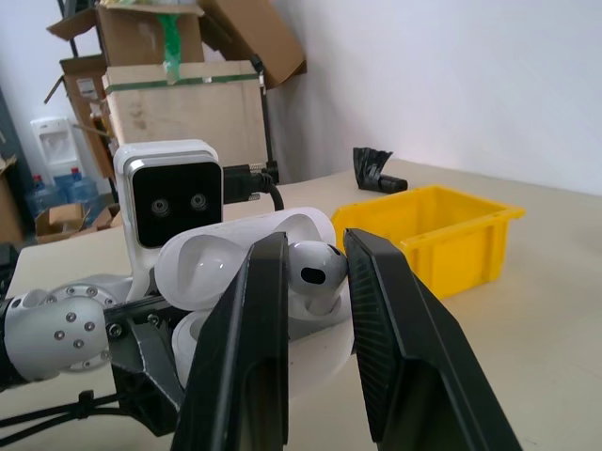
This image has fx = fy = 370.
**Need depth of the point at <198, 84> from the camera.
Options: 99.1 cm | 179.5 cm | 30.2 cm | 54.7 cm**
99.1 cm

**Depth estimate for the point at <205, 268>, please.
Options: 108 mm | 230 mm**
108 mm

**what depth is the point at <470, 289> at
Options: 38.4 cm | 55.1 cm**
38.4 cm

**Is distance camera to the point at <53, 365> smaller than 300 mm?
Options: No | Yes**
Yes

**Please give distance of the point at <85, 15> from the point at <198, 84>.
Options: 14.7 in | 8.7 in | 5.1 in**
14.7 in

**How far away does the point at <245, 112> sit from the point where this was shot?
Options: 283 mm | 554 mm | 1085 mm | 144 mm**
1085 mm

